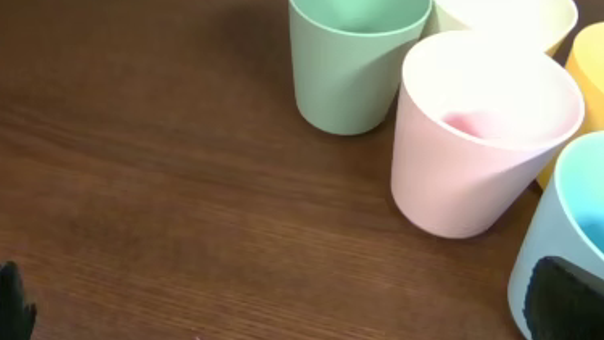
which way must the soft pink plastic cup travel sideways to end up centred in the photo? Format: JSON
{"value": "left"}
Does the soft pink plastic cup exceed the width that fits between gripper fingers opened to 20 cm? Format: JSON
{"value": false}
